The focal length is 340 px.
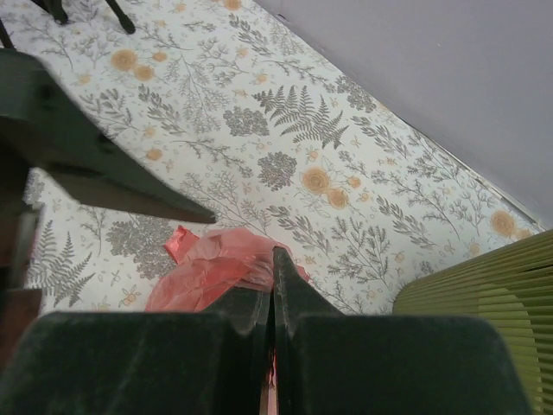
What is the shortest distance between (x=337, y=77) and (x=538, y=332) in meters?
0.468

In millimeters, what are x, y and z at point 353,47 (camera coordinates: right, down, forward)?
(122, -258, 533)

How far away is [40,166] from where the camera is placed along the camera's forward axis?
0.132 meters

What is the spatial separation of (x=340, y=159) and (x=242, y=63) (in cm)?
22.6

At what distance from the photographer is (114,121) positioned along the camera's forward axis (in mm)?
502

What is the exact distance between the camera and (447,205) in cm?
51.0

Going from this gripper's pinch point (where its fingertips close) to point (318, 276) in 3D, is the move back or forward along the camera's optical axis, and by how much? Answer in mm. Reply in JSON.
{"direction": "forward", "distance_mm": 312}

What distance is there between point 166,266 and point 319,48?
0.431 meters

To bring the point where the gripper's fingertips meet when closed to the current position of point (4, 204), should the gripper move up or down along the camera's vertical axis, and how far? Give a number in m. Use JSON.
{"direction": "up", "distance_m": 0.022}

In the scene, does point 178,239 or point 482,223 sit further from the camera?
point 482,223

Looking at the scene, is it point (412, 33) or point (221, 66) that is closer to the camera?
point (412, 33)

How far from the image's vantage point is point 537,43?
36.8 cm

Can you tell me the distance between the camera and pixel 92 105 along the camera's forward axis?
0.506 meters

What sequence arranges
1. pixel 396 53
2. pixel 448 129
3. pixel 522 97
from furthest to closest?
pixel 448 129
pixel 396 53
pixel 522 97

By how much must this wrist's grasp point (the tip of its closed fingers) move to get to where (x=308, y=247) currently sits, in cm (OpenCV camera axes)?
(4.6, 3.1, 32.2)

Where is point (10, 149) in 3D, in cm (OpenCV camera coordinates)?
(-9.4, -2.2, 11.9)

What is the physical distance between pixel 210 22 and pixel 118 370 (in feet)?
2.112

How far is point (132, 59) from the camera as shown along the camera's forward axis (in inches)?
21.12

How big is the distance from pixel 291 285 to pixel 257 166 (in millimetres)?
412

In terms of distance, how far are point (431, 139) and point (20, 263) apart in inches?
21.91

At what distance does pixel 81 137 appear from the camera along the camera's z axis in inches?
4.95

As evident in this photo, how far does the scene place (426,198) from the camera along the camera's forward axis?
51.0cm

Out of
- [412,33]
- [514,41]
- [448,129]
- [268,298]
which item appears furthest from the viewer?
[448,129]

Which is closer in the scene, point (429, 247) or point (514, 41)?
point (514, 41)

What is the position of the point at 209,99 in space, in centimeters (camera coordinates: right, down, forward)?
(-10.5, -17.3, 52.7)

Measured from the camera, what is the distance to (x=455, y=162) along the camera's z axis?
534 millimetres

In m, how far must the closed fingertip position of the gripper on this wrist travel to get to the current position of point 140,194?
0.066
